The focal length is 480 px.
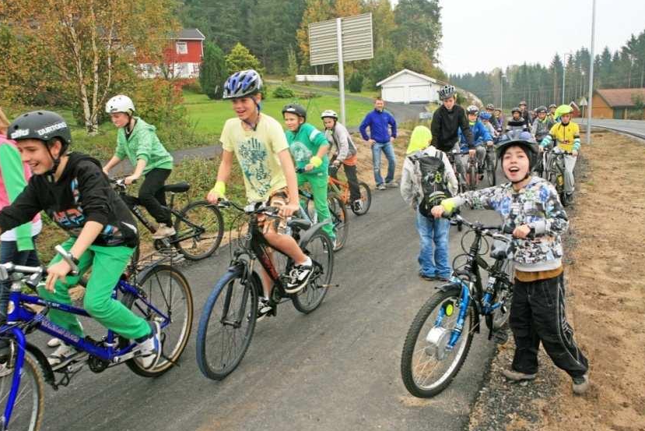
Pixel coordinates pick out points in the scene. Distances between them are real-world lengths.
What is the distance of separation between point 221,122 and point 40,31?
425 inches

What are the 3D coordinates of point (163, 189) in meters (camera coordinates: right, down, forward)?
(-2.24, -0.37, 6.81)

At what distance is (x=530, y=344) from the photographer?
3669mm

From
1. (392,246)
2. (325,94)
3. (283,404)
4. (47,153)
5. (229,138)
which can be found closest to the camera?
(47,153)

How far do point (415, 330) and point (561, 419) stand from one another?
1.15 metres

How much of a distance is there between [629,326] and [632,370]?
0.91 m

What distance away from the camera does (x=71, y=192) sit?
3.18m

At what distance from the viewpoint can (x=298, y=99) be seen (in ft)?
134

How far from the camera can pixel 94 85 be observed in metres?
16.4

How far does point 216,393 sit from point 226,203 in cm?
151

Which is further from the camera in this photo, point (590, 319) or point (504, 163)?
point (590, 319)

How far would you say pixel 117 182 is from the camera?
5953 mm

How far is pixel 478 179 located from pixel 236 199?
6499 mm

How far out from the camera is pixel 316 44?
16.5 meters

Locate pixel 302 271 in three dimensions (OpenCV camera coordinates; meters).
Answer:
(-0.20, 0.55, 4.72)

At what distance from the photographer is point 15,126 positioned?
292 centimetres

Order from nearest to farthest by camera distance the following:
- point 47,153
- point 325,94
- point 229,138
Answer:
point 47,153 < point 229,138 < point 325,94

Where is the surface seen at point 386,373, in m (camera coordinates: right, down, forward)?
(0.53, 1.30, 3.94)

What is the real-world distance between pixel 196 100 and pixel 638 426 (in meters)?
42.0

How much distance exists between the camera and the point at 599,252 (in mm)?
6841

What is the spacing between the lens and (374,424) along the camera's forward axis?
3.32 meters

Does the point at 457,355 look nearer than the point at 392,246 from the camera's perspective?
Yes

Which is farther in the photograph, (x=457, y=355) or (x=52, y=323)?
(x=457, y=355)
